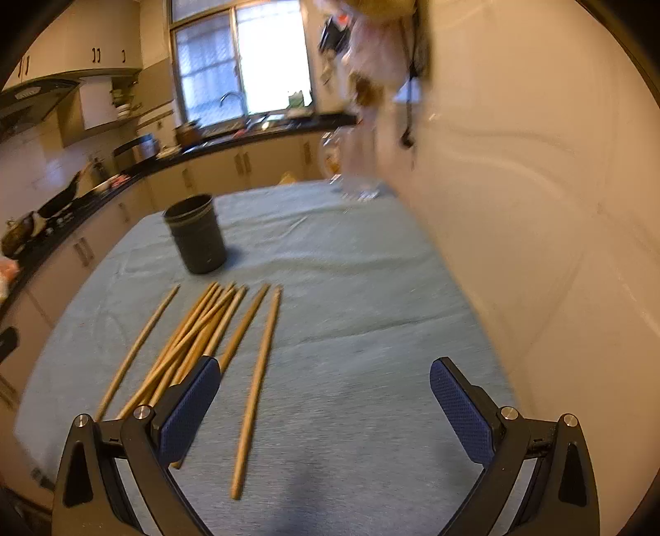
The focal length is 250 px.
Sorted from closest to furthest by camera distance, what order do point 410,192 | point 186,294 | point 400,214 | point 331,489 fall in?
point 331,489
point 186,294
point 400,214
point 410,192

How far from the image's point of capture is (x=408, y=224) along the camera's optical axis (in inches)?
15.99

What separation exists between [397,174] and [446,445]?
83.3 cm

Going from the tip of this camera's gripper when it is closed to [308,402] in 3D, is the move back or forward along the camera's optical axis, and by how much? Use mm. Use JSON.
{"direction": "forward", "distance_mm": 66}

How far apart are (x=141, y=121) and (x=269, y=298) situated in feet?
7.63

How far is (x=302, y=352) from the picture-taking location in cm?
23.6

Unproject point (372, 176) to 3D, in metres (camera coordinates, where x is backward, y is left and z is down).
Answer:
(-0.481, -0.098, -0.222)

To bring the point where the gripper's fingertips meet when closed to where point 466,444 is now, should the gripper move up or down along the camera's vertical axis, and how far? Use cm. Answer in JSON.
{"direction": "down", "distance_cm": 2.1}

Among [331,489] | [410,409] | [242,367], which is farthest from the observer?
[242,367]

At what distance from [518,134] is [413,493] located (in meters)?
0.43

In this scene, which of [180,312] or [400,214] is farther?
[400,214]

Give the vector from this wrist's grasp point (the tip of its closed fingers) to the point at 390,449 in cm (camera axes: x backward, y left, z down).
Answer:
(-2.8, -4.8, 8.8)

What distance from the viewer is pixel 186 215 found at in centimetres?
28.7

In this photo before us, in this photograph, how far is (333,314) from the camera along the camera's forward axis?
27.0 centimetres

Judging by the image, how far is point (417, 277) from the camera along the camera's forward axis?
0.993 ft

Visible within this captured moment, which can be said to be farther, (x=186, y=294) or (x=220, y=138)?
(x=220, y=138)

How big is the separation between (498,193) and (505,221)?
0.05 metres

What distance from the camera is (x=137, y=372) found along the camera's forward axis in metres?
0.22

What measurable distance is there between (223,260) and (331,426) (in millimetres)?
288

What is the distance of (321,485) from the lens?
0.461 ft

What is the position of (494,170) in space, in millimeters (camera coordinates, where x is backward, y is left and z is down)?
(-309, -272, -184)

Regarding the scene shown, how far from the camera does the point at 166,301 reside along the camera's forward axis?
0.30m

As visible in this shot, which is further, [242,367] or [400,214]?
[400,214]

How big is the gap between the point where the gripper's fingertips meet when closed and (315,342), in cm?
11.7

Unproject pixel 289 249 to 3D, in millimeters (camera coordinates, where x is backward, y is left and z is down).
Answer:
(-372, 53, -52)

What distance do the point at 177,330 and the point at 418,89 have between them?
2.346 ft

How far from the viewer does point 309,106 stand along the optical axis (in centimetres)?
157.8
